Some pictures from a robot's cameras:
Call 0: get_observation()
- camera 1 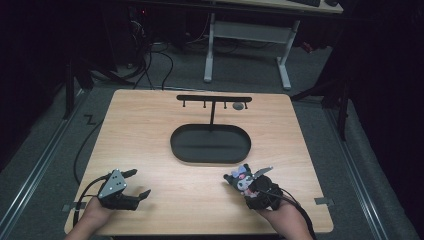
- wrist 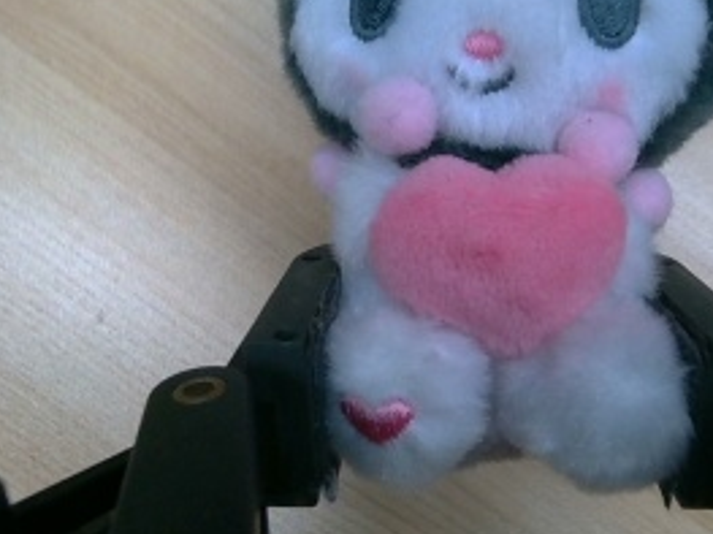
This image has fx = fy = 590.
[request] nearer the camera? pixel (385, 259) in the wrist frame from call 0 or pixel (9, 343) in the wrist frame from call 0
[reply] pixel (385, 259) in the wrist frame from call 0
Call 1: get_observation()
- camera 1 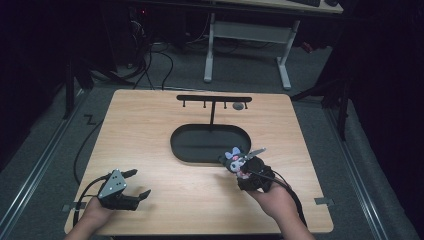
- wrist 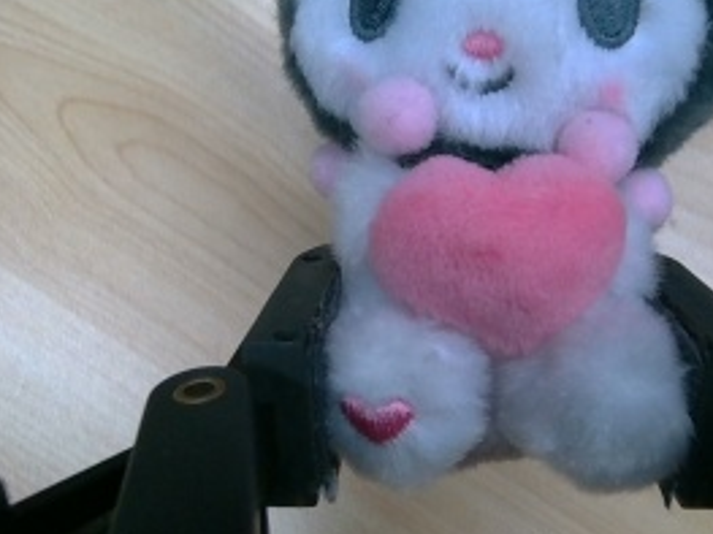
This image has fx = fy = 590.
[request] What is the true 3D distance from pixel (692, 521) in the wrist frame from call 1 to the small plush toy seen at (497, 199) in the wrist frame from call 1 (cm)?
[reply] about 15.6 cm
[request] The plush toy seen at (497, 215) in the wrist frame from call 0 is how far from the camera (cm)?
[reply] about 6.4 cm
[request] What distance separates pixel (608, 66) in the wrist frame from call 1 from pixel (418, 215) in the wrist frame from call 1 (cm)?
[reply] about 2.7 cm
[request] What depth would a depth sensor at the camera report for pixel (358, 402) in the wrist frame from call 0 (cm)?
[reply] about 7.4 cm
